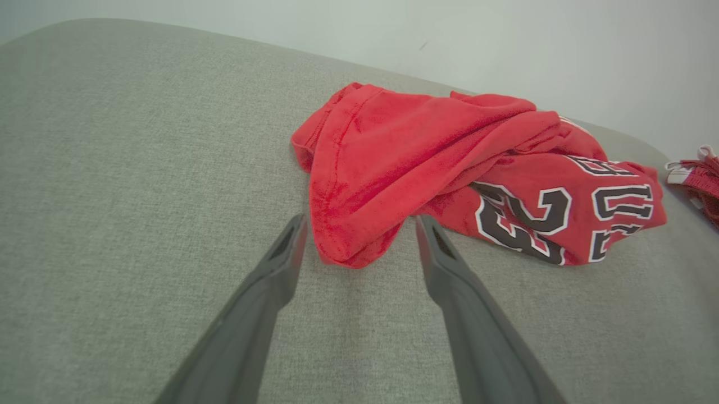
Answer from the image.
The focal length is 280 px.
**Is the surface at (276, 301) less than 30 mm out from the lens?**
No

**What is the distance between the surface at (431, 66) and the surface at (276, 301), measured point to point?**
The real-world distance between the surface at (431, 66) and the surface at (276, 301) is approximately 589 mm.

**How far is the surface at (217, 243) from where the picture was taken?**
The camera is separated from the surface at (217, 243) by 155 mm.

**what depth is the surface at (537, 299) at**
The camera is separated from the surface at (537, 299) by 184 mm.

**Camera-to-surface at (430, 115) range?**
The depth of the surface at (430, 115) is 181 mm.

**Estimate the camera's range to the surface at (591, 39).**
The camera's distance to the surface at (591, 39) comes out to 530 mm.

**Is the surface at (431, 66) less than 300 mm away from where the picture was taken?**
No

